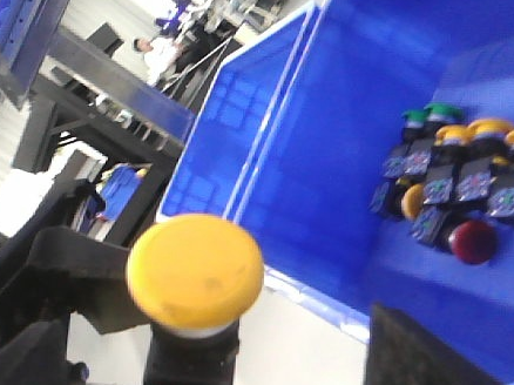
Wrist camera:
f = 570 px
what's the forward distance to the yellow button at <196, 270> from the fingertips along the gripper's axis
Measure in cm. The yellow button at <196, 270>: 4.1 centimeters.
